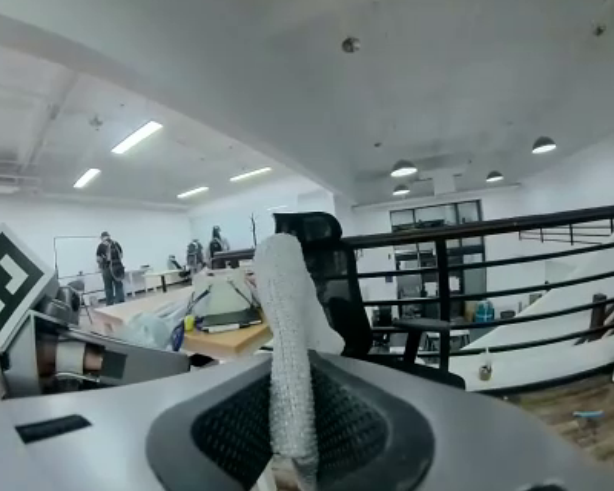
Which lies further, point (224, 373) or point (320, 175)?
point (320, 175)

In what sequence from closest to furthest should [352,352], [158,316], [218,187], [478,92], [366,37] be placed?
[158,316] → [352,352] → [366,37] → [478,92] → [218,187]

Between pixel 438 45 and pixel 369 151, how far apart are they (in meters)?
2.698

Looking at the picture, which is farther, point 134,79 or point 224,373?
point 134,79

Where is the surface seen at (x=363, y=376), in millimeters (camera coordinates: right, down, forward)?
(21, 49, 79)

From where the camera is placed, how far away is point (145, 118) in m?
2.661

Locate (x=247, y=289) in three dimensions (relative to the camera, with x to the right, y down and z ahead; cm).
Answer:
(-24.5, 18.3, 93.9)

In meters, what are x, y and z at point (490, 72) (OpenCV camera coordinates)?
(2.786, -2.566, 2.489)

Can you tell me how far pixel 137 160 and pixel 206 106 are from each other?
314.4cm

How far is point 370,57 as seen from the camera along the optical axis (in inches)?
92.95

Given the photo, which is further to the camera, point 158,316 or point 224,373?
point 158,316

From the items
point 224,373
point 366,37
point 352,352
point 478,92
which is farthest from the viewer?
point 478,92

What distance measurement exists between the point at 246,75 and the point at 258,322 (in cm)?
226.5

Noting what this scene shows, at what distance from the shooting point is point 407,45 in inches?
86.11

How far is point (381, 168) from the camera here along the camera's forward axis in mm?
5494

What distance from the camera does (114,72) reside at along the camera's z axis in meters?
0.925

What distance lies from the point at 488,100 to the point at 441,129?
1.099 m

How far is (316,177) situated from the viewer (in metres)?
3.892

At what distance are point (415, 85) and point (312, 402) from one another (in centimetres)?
409.4

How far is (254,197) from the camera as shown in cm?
576.8

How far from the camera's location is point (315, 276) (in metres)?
0.952

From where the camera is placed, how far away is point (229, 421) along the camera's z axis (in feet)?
0.203

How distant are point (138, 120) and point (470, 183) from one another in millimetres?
7701
